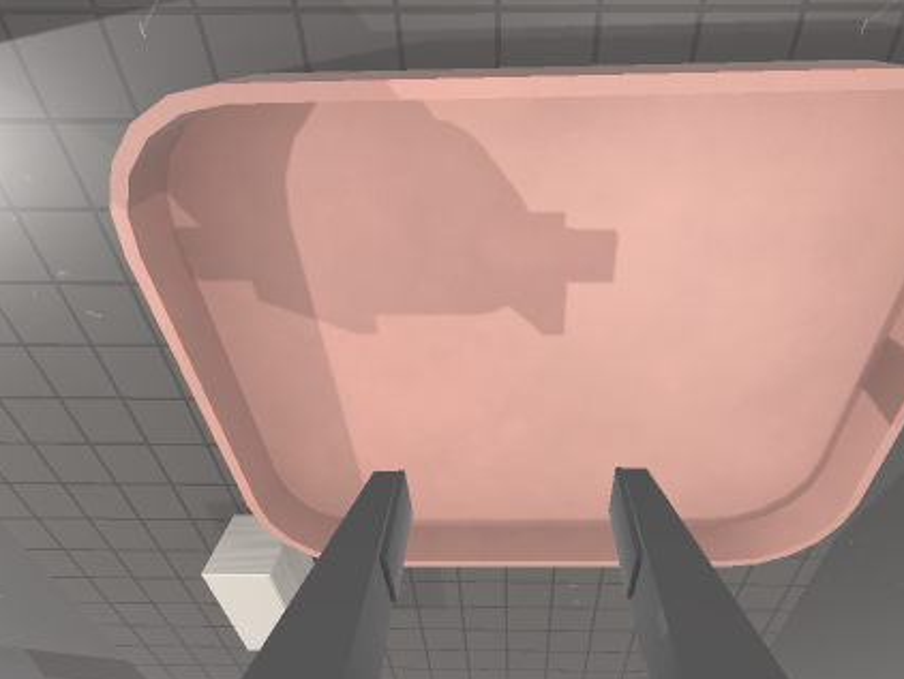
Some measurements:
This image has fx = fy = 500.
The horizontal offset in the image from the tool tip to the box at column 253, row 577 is 11 cm to the left.
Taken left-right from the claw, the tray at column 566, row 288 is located 2 cm to the right.
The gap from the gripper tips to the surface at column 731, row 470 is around 12 cm.
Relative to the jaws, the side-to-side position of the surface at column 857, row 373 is 13 cm to the right.
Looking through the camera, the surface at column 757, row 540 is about 23 cm away.
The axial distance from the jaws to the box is 3 cm.
